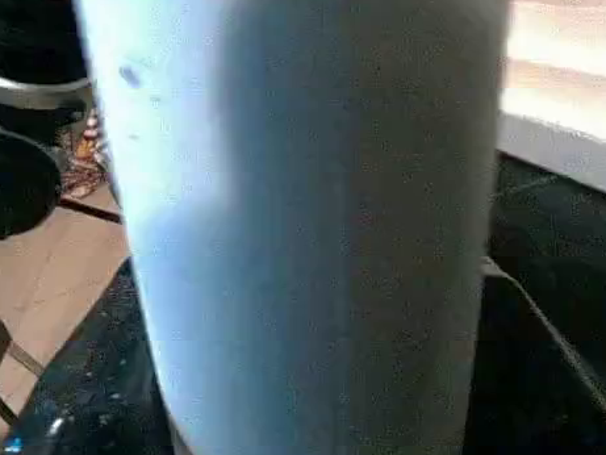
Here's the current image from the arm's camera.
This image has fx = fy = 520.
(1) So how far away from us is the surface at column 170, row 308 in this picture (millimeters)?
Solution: 60 mm or so.
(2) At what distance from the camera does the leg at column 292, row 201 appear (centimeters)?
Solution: Looks like 5.1 cm.
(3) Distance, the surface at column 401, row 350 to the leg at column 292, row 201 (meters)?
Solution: Roughly 0.024 m.
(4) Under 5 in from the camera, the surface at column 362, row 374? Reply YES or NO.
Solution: YES
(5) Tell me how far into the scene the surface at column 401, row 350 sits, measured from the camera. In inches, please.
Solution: Close to 2.4 in.
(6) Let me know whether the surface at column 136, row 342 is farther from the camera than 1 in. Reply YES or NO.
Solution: YES
